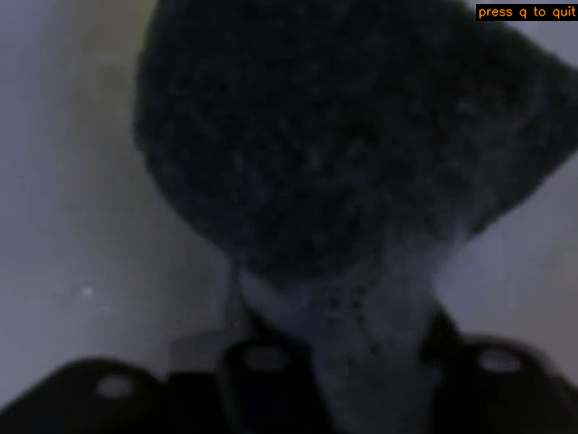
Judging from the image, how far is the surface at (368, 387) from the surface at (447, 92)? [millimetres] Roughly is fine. 41 mm
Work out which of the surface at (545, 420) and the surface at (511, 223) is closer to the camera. The surface at (545, 420)
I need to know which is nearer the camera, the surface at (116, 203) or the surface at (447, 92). The surface at (447, 92)
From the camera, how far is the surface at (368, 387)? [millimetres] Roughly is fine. 142 mm
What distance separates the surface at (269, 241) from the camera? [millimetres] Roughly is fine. 145 mm
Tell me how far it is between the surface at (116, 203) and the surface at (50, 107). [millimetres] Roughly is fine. 19 mm
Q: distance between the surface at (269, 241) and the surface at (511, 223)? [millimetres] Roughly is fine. 55 mm
